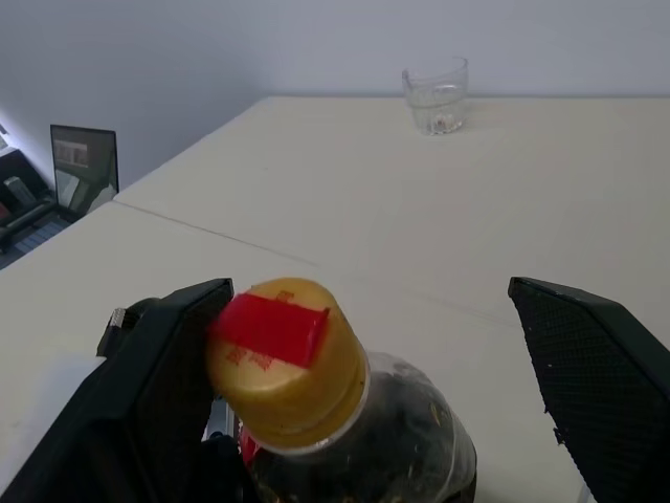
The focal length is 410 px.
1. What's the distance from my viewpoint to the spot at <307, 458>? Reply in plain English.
The depth of the spot at <307, 458> is 0.085 m.
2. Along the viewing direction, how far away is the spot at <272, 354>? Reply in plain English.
The range from the camera to the spot at <272, 354> is 0.074 m.
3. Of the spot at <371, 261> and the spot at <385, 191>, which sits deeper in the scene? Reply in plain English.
Of the spot at <371, 261> and the spot at <385, 191>, the one farther from the camera is the spot at <385, 191>.
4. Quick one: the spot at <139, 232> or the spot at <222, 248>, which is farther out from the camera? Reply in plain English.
Seen from the camera, of the spot at <222, 248> and the spot at <139, 232> the further one is the spot at <139, 232>.
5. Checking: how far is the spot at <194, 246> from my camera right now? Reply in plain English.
The distance from the camera to the spot at <194, 246> comes out to 0.491 m.
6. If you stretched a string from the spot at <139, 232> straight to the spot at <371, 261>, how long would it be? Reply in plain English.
Going straight from the spot at <139, 232> to the spot at <371, 261> covers 0.342 m.
